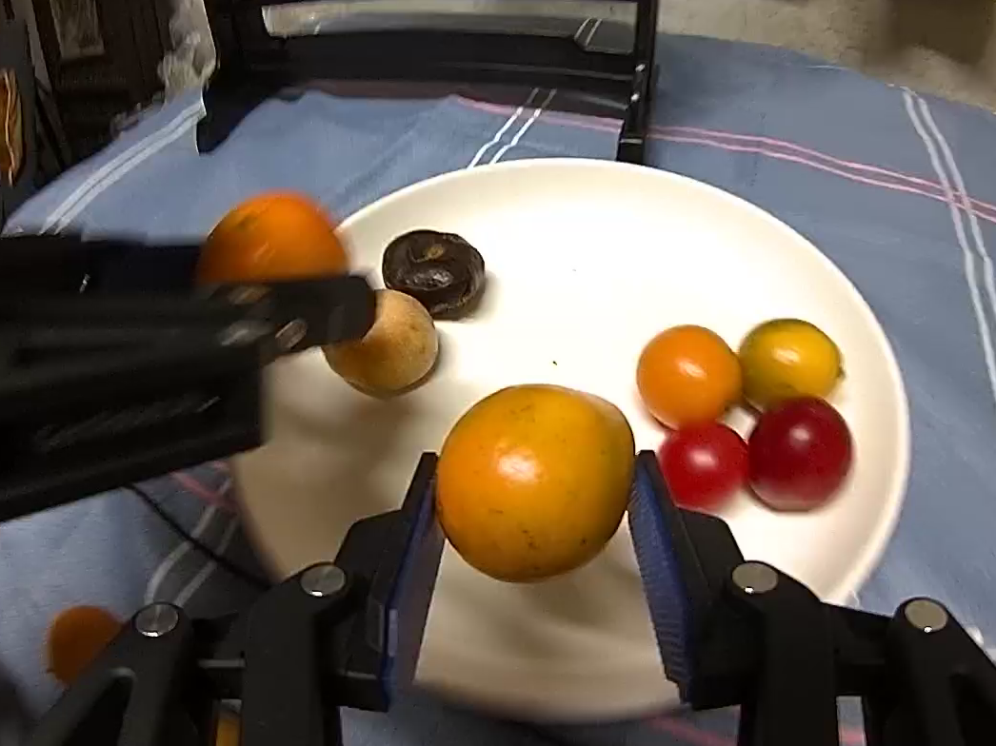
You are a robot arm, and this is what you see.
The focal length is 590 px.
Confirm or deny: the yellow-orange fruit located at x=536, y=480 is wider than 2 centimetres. yes
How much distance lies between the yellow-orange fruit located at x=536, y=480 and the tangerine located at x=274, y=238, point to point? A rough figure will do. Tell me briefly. Approximately 9 centimetres.
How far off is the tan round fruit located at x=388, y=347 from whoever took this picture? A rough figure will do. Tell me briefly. Around 21 centimetres.
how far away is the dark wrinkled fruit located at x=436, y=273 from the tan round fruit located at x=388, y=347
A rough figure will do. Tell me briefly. Just about 5 centimetres.
